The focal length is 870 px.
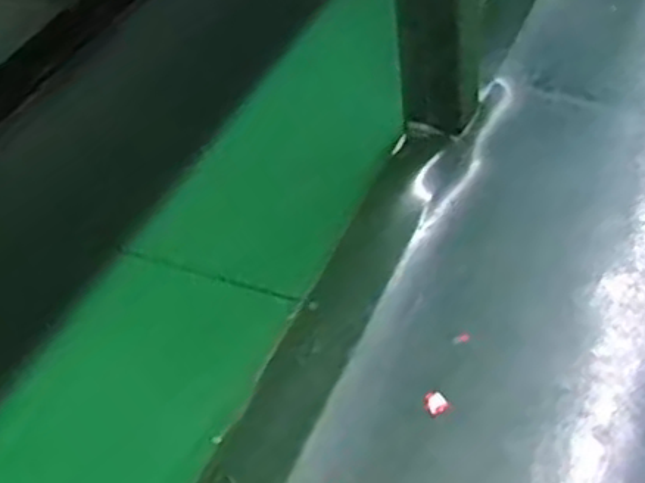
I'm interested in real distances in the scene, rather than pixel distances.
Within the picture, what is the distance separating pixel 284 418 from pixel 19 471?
14.6 centimetres

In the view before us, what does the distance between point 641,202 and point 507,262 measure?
0.102 meters

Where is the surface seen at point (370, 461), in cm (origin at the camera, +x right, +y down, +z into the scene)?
(2.5, 10.9, 44.4)

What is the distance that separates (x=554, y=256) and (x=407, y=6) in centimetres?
18.0

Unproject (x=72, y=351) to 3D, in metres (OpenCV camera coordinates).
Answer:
(-0.143, 0.063, 0.530)

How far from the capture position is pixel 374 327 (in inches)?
19.54

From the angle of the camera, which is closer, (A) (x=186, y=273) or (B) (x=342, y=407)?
(B) (x=342, y=407)

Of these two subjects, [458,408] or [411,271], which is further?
[411,271]

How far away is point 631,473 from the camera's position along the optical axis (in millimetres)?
424

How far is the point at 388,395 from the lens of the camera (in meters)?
0.469

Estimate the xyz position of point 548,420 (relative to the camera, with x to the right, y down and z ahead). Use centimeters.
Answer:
(11.8, 9.3, 45.4)

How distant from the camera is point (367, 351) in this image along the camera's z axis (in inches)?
19.17

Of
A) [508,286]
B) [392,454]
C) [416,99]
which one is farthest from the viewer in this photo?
[416,99]

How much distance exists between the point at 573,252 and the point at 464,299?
0.081 m

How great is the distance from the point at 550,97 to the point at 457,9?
0.139 meters

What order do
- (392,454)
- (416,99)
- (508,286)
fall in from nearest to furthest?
1. (392,454)
2. (508,286)
3. (416,99)

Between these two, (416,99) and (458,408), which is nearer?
(458,408)

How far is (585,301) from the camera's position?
500 millimetres

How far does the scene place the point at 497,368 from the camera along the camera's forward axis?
1.557ft

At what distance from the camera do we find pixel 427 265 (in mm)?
522

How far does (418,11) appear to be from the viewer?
529 mm

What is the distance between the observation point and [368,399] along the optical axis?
468mm

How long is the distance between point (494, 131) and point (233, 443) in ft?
0.901
